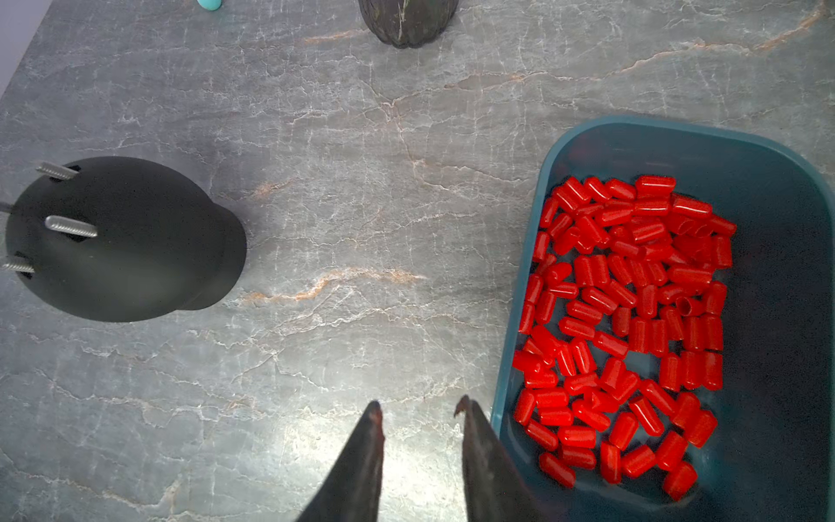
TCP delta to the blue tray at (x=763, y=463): Right by 20.0cm; down by 9.1cm; forward by 4.1cm.
